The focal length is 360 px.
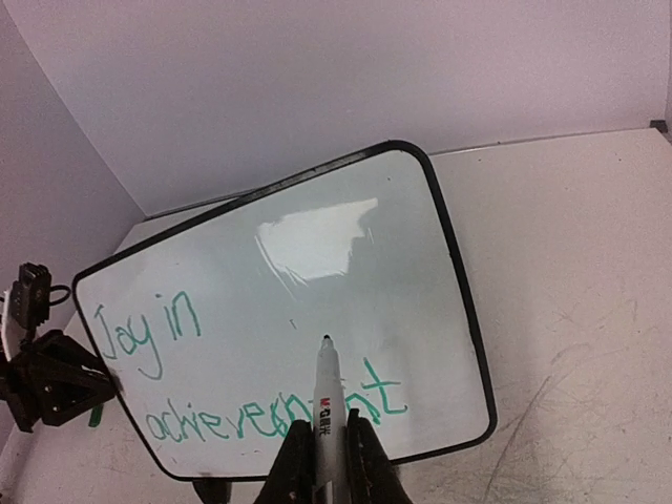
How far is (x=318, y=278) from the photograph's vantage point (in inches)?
8.60

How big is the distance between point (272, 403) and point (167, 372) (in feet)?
0.286

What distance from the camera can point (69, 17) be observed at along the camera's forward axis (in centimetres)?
48.6

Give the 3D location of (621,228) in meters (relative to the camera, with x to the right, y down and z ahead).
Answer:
(0.323, -0.029, 0.308)

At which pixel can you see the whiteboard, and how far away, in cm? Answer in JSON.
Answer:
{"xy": [315, 242], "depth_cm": 21.4}

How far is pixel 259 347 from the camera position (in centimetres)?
23.5

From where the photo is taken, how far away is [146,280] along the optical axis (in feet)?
0.797

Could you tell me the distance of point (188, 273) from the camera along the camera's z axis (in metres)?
0.233

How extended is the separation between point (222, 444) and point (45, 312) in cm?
20.5

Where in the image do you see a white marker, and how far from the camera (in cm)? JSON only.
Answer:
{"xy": [326, 399], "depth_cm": 10.3}

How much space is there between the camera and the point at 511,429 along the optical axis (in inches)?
9.26

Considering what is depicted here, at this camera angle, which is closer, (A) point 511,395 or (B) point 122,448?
(A) point 511,395

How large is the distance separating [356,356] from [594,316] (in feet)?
0.743

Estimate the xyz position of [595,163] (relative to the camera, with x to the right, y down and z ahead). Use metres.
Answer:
(0.364, -0.124, 0.389)

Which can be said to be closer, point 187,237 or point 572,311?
point 187,237

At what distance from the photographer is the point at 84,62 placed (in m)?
0.567

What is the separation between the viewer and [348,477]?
2.59 inches

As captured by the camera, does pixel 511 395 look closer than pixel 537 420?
No

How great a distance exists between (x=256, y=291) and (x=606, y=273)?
12.82 inches
